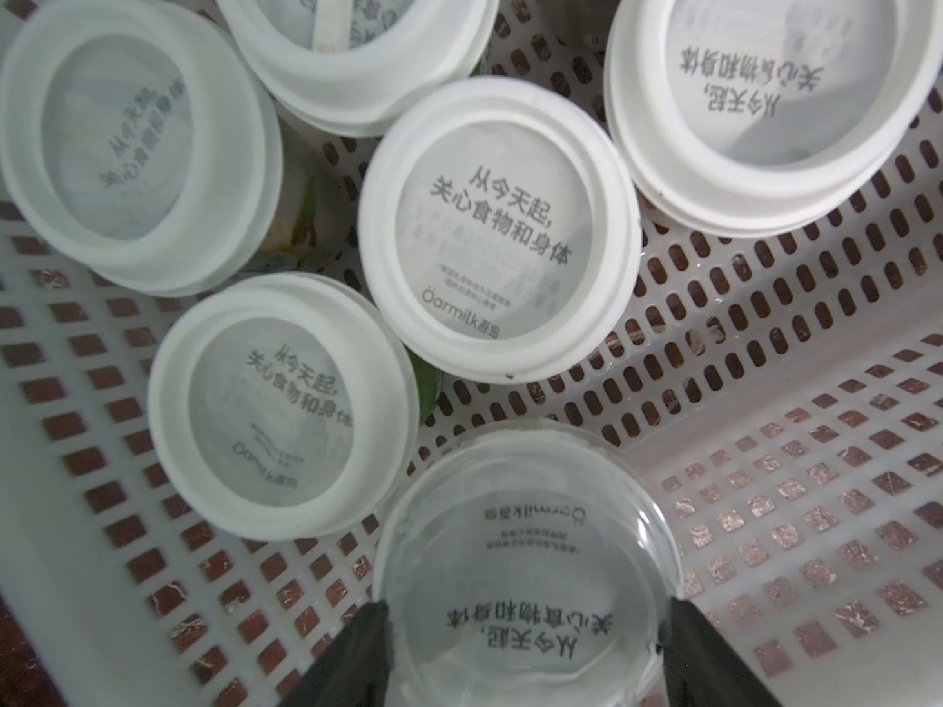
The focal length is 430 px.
| the seventh cup @ (x=530, y=576) relative to gripper | 0.1 centimeters to the right, 1.4 centimeters up, 0.1 centimeters back |
